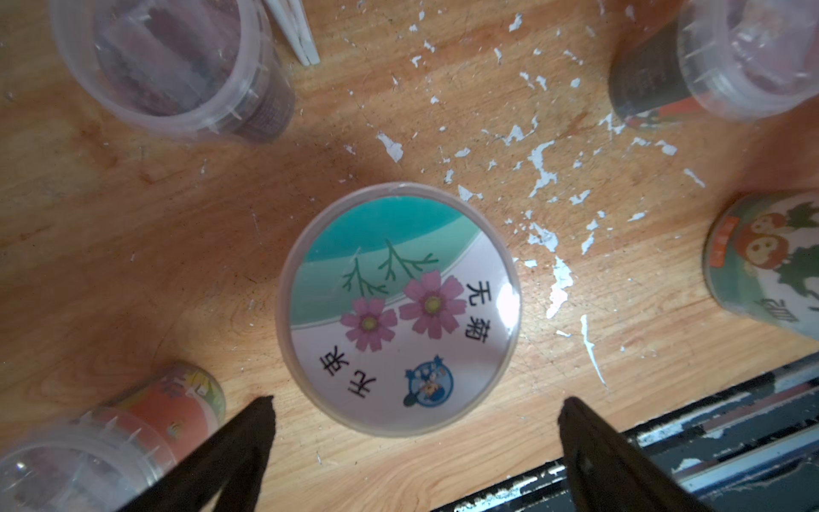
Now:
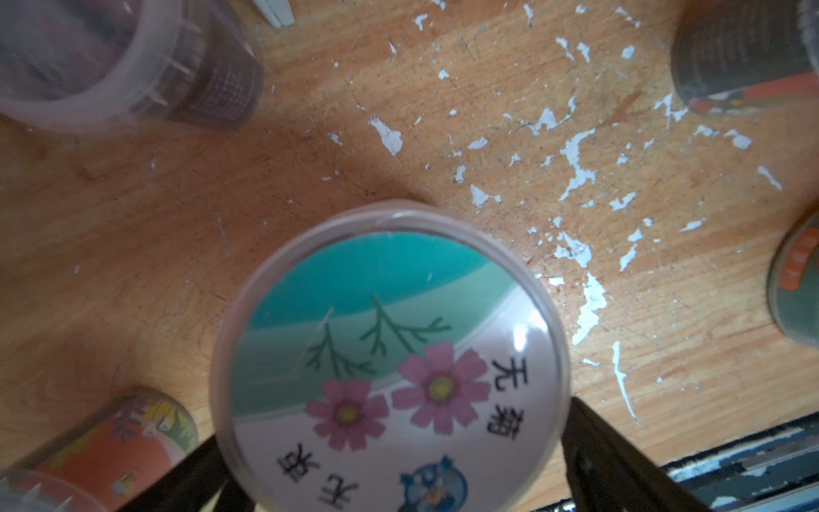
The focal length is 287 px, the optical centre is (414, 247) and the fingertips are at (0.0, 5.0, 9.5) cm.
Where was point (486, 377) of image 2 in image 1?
[463, 295]
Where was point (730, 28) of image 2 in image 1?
[642, 65]
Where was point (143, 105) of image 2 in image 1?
[226, 120]
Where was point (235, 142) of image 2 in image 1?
[269, 152]
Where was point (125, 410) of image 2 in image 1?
[169, 376]
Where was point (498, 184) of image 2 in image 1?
[480, 184]
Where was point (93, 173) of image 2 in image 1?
[153, 178]
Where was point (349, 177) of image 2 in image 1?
[361, 179]
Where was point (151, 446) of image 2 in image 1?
[192, 405]
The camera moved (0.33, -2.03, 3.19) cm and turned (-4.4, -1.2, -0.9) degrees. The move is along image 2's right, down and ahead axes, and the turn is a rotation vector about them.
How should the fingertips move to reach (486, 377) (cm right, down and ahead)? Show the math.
Same point in image 1: (463, 295)
Lens distortion: small
With the camera's turn undone = (463, 295) rotated by (4.4, 1.2, 0.9) degrees = (468, 274)
Shift in y = 274 - 377 = -103 px
Pixels from centre = 274 - 247 = 27 px
Depth = (focal length * move down - pixels from centre * move ahead) / shift = (287 * (-2.03) - 27 * 3.19) / (-103) = (-582.61 - 86.13) / (-103) = -668.74 / (-103) = 6.5 cm
Right of the camera ≈ 1.6 cm
Down from the camera ≈ 2.7 cm
Offset = (right, down, depth) - fingertips = (1.6, 2.7, 6.5) - (0.0, 5.0, 9.5) = (1.6, -2.3, -3.0) cm
Between the fingers? no
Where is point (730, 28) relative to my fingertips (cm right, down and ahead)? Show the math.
Same point in image 1: (642, 65)
Lens distortion: small
With the camera's turn undone = (642, 65) rotated by (4.4, 1.2, 0.9) degrees = (668, 33)
Shift in x = 668 - 730 = -62 px
Pixels from centre = 668 - 414 = 254 px
Depth = (focal length * move right - pixels from centre * move ahead) / shift = (287 * 0.33 - 254 * 3.19) / (-62) = (94.71 - 810.26) / (-62) = -715.55 / (-62) = 11.5 cm
Right of the camera ≈ 12.8 cm
Down from the camera ≈ -8.3 cm
Offset = (right, down, depth) - fingertips = (12.8, -8.3, 11.5) - (0.0, 5.0, 9.5) = (12.8, -13.3, 2.0) cm
Between the fingers? no
